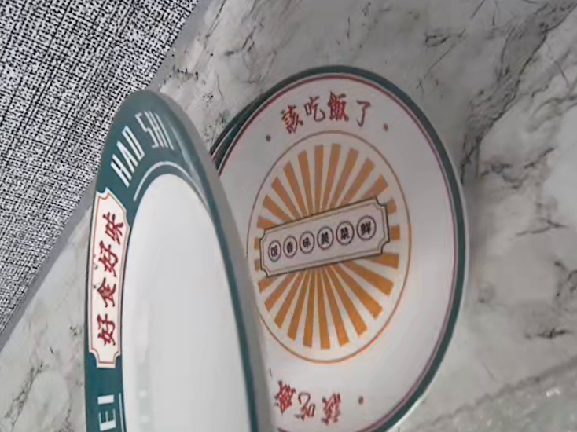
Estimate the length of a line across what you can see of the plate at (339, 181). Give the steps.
Real span ≈ 16.8 cm
Edges: (312, 69), (394, 425)
Span in the image = sqrt((394 - 312)^2 + (425 - 69)^2) = 365 px
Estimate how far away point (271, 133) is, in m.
0.303
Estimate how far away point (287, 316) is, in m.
0.292
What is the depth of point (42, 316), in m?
0.523
